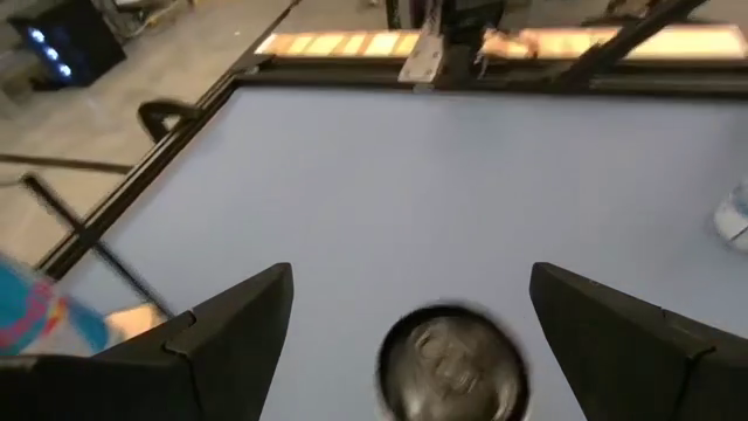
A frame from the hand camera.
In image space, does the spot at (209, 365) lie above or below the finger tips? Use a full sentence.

The spot at (209, 365) appears below the finger tips in the image.

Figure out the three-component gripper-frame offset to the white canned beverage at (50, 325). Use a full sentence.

I can touch the white canned beverage at (50, 325) with my fingertips by moving 20.6 centimeters left, 8.4 centimeters down and 9.1 centimeters forward.

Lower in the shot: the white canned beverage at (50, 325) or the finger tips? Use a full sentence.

The white canned beverage at (50, 325) is lower in the shot.

